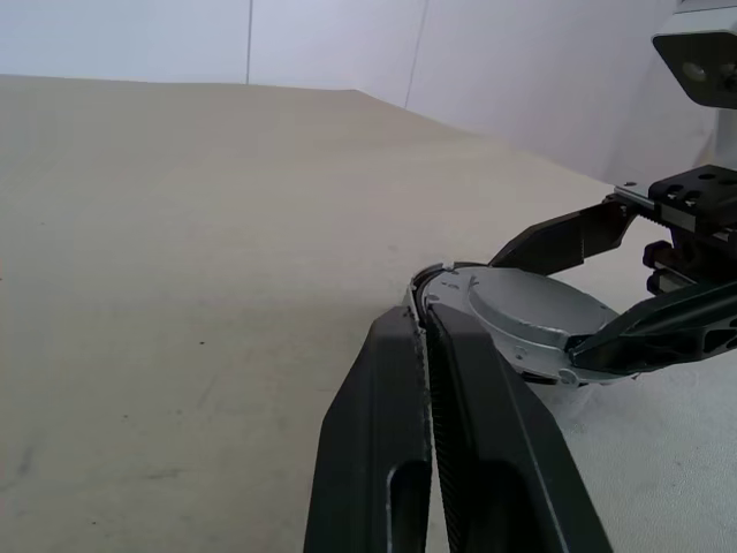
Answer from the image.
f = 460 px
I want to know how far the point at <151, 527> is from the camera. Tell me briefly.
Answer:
The point at <151, 527> sits 126 millimeters from the camera.
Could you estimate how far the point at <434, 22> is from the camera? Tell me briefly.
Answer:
From the lens, the point at <434, 22> is about 875 millimeters away.
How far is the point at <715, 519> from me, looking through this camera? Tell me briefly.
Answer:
The z-distance from the camera to the point at <715, 519> is 170 millimeters.
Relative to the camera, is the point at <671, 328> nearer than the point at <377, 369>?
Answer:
no
